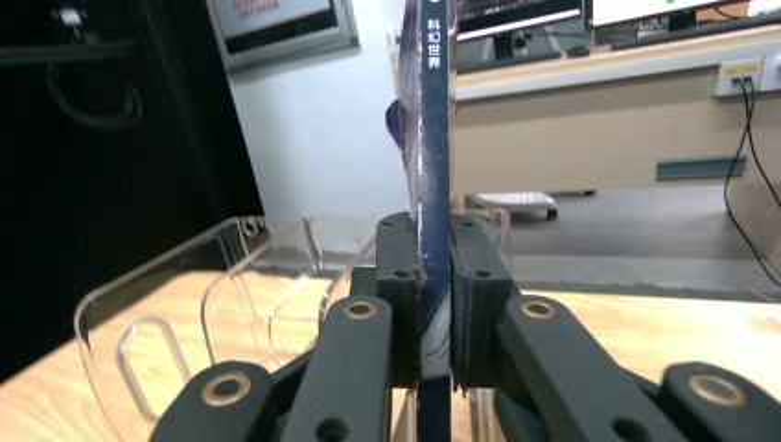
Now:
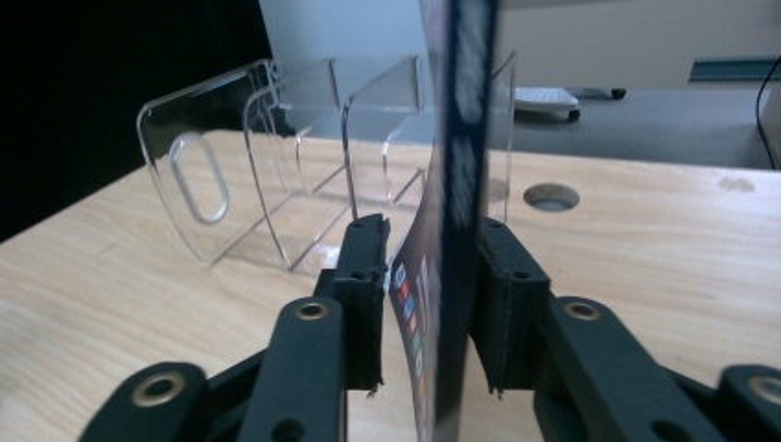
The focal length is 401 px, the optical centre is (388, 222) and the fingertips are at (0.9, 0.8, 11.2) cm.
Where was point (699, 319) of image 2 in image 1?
out of view
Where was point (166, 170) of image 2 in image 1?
[109, 358]
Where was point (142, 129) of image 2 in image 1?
[82, 322]
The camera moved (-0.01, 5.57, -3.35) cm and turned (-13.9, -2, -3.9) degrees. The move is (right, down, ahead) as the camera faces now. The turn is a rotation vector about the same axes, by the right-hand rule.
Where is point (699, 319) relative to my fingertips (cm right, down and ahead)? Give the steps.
Same point in image 1: out of view, so can't triangulate
Depth by eye ≈ 24.5 cm
Right of the camera ≈ 19.2 cm
Down from the camera ≈ 6.0 cm
Offset = (right, down, depth) - fingertips = (19.2, 6.0, 24.5) - (0.9, 0.8, 11.2) = (18.3, 5.2, 13.3) cm
Would closing now pinch that exact spot? no
